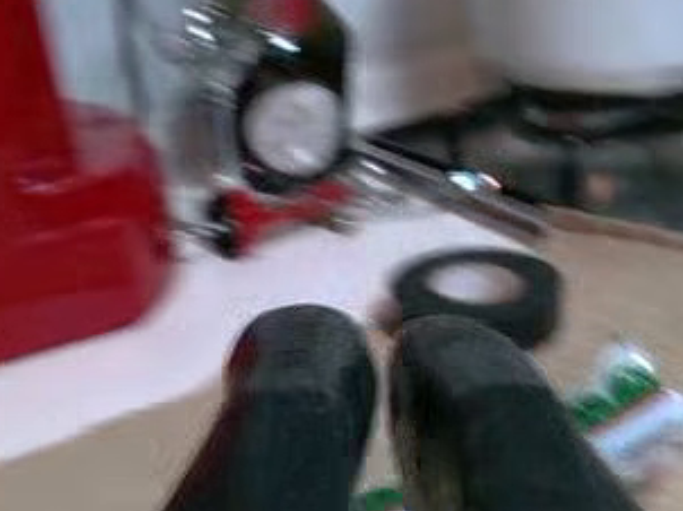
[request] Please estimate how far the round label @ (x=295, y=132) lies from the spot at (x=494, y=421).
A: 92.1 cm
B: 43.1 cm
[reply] B
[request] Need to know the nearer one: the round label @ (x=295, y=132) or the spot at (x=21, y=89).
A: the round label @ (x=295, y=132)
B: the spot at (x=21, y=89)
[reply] B
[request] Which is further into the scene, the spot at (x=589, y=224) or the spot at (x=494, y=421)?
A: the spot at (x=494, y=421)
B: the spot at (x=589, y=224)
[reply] B
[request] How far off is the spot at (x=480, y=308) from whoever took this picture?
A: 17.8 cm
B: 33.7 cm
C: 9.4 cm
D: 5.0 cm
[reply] B
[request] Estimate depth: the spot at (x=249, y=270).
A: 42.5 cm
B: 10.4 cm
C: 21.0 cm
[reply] A
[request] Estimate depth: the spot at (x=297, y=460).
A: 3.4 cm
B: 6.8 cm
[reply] B
